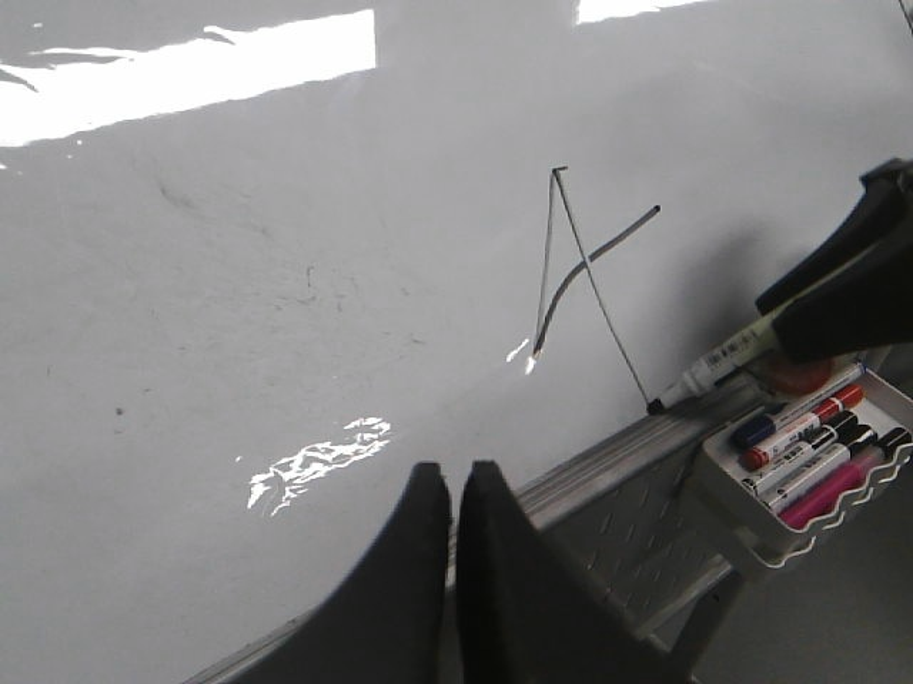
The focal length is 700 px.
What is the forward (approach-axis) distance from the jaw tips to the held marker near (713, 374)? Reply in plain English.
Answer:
The approach depth from the fingertips to the held marker near (713, 374) is about 7.7 in.
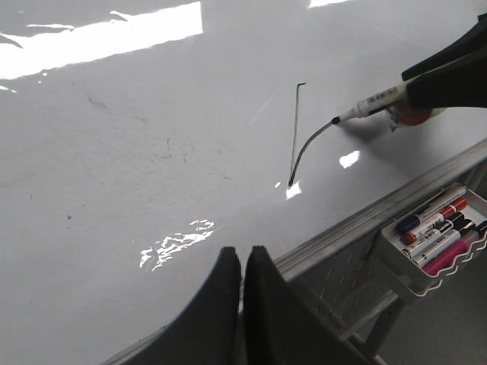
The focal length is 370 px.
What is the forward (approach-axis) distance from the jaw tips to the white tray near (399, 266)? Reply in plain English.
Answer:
The approach depth from the fingertips to the white tray near (399, 266) is about 12.1 in.
